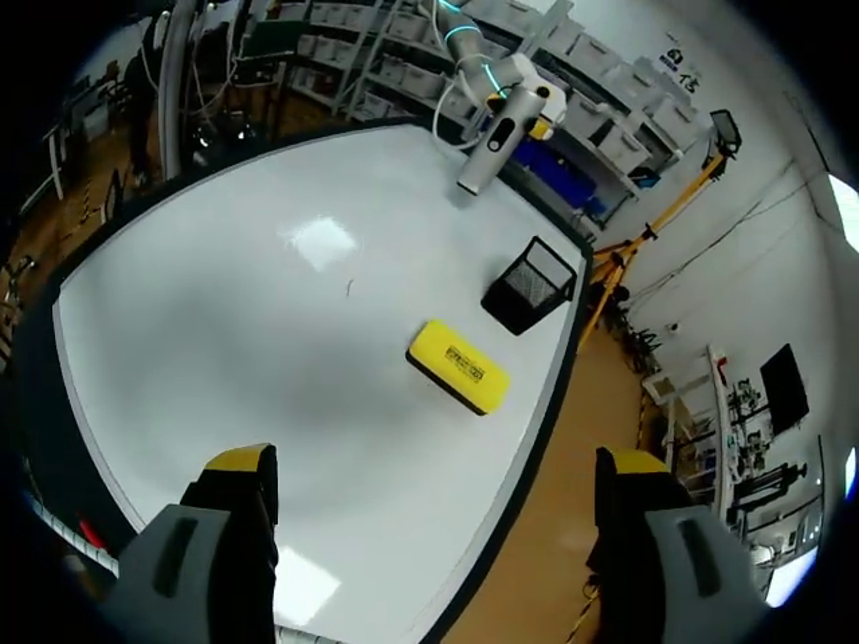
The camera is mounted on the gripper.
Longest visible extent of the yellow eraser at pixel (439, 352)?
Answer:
111 millimeters
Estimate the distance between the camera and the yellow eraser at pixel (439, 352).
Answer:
282 millimeters
